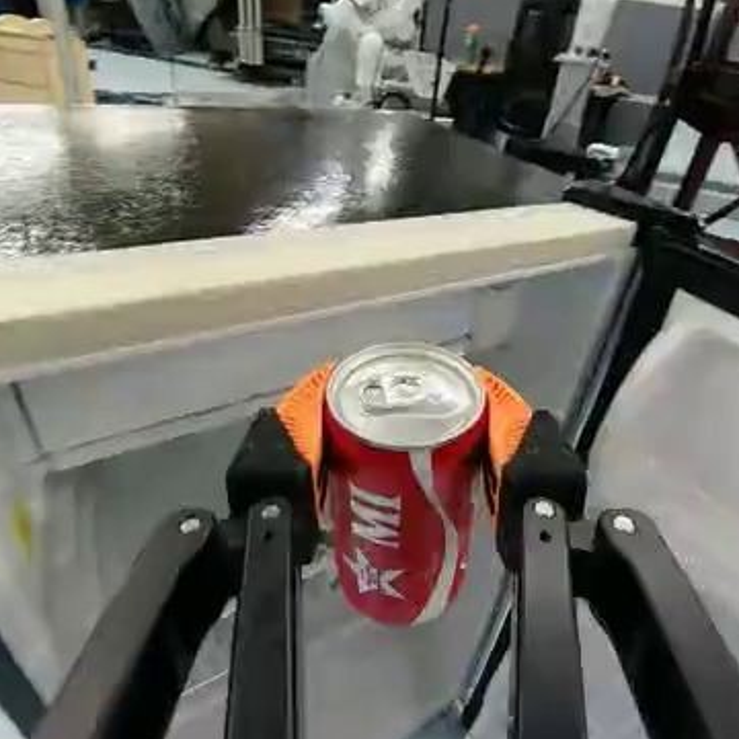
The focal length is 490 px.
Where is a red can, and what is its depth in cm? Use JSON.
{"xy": [403, 403], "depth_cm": 16.4}
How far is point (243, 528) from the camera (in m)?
0.13
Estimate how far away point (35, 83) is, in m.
2.79
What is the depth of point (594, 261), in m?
0.35
